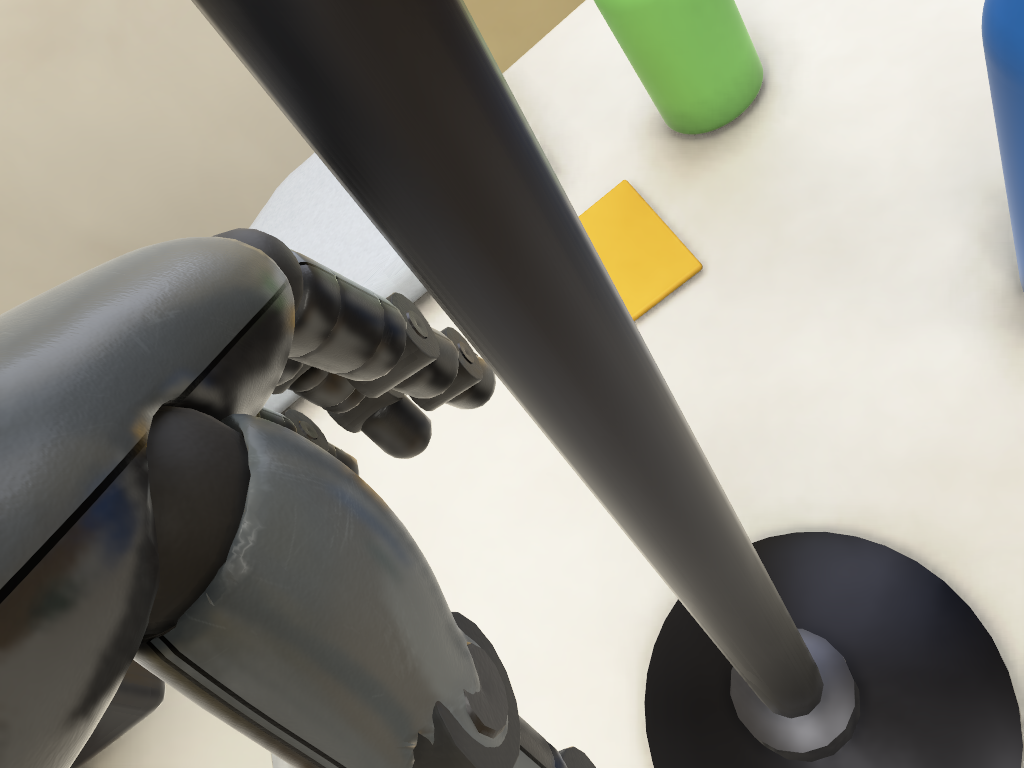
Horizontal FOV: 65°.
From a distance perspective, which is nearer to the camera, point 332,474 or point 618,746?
point 332,474

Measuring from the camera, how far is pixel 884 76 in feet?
1.88

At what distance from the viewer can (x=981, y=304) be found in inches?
18.06

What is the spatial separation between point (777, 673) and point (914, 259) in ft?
1.00

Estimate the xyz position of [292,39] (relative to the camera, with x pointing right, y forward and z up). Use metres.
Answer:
(-0.026, 0.095, 0.041)

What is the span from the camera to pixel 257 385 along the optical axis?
0.11 meters

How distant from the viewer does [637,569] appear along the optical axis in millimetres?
500

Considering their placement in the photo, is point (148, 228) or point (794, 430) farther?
point (148, 228)

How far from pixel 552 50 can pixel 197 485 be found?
82.2cm

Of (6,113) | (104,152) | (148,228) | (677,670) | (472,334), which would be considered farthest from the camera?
(148,228)

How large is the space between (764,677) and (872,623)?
113 millimetres

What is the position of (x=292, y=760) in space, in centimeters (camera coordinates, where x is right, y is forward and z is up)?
(-2.6, 9.5, -4.5)

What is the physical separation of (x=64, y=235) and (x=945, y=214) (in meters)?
1.30

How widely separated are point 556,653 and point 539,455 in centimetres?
14.3

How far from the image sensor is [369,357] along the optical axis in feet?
0.52

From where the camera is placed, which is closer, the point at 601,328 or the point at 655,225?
the point at 601,328

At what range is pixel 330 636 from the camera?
0.285ft

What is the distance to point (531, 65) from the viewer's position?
828mm

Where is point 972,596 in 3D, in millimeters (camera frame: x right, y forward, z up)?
(227, 395, -105)

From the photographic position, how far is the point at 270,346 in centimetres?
11.1

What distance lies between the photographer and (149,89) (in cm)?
121.0

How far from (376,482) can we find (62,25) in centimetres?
89.9

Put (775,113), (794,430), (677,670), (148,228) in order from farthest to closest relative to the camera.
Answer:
1. (148,228)
2. (775,113)
3. (794,430)
4. (677,670)
